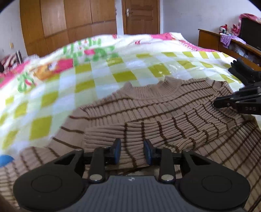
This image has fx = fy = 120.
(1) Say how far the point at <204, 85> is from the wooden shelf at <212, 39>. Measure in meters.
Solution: 1.272 meters
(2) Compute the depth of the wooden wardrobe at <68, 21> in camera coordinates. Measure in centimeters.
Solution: 131.7 centimeters
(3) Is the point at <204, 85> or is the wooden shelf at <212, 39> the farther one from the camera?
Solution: the wooden shelf at <212, 39>
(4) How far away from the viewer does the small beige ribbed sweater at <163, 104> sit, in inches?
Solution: 9.4 inches
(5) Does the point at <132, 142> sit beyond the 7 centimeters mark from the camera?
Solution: yes
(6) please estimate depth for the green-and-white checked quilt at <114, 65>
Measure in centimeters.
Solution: 37.6 centimeters
